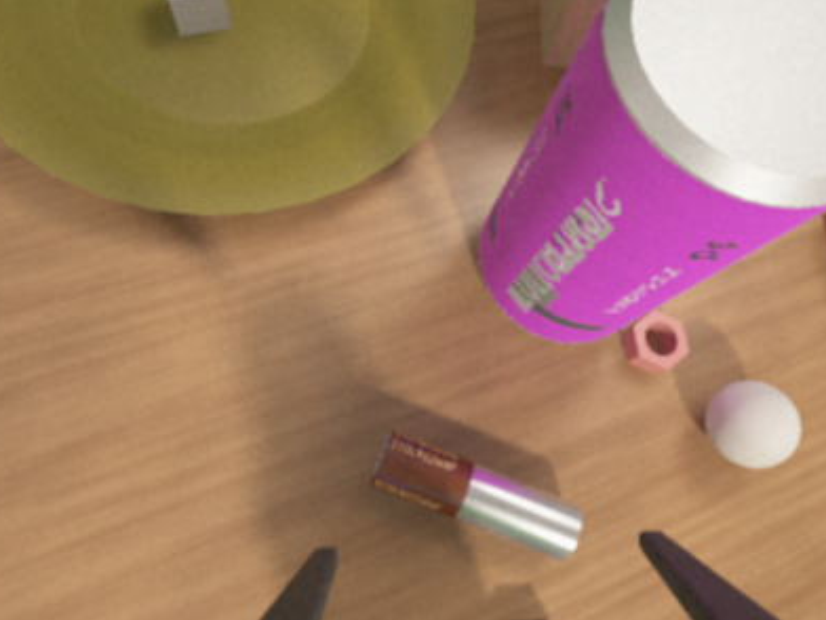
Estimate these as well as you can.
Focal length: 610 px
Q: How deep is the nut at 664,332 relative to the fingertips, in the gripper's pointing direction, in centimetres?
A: 9.8 centimetres.
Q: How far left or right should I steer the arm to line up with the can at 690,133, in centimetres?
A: Right: 3.5 centimetres.
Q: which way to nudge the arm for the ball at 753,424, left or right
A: Right.
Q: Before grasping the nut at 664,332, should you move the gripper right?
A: Yes.
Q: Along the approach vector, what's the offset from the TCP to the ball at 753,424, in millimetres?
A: 67 millimetres.
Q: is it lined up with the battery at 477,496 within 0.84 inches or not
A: Yes.
